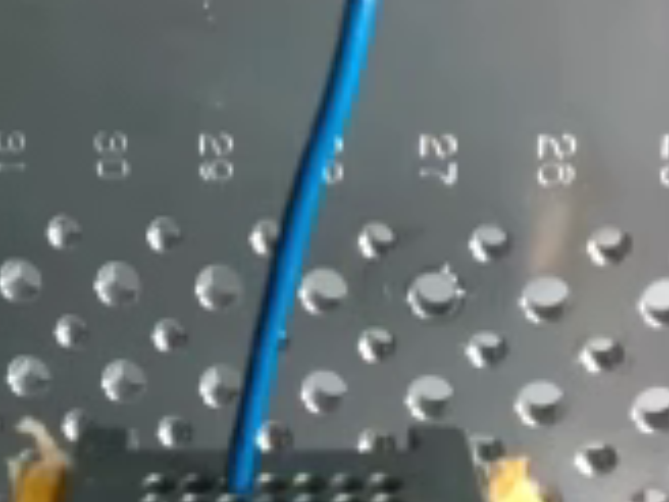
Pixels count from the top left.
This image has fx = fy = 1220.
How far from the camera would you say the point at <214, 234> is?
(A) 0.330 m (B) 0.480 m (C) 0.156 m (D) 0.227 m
D
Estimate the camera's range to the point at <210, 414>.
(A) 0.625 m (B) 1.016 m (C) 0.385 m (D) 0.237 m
D
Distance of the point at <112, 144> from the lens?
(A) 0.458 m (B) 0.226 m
B
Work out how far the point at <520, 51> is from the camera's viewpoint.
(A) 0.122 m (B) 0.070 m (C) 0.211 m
C
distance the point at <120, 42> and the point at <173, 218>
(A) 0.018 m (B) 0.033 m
B
